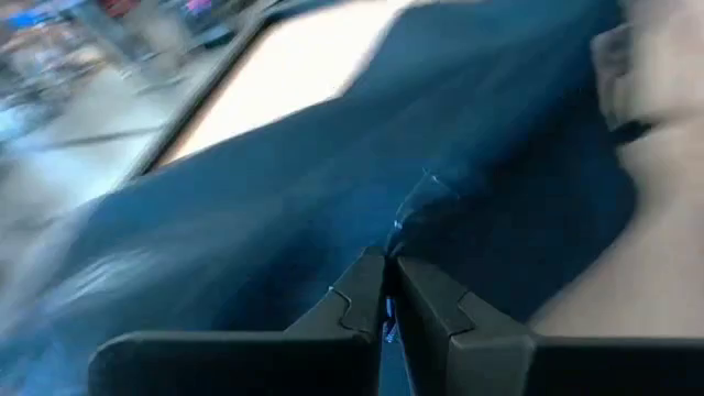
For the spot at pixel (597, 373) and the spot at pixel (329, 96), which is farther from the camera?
spot at pixel (329, 96)
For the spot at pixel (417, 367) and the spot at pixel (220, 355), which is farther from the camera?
spot at pixel (417, 367)
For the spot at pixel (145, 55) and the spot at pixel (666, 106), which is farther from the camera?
spot at pixel (145, 55)
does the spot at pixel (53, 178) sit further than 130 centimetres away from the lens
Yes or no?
yes
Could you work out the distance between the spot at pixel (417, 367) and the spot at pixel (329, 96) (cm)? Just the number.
39.1
